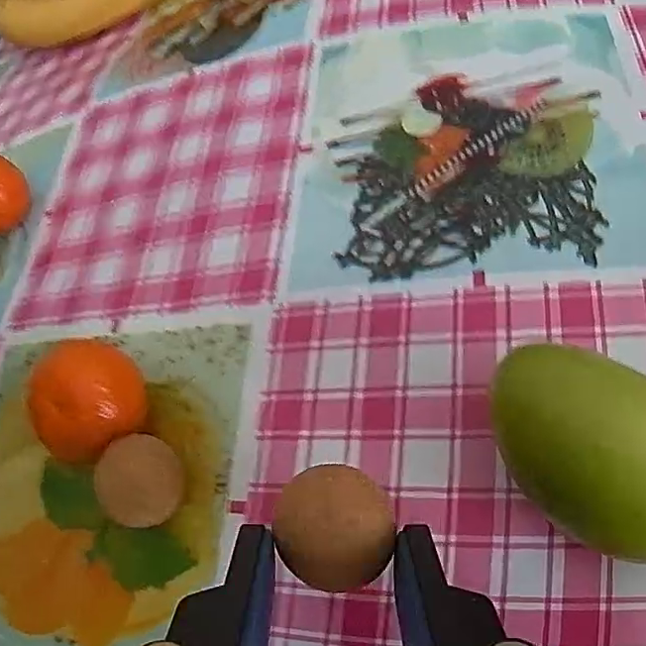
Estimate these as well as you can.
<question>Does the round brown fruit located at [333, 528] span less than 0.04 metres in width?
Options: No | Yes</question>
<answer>Yes</answer>
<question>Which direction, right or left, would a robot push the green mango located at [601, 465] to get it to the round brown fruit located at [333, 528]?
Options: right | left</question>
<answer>left</answer>
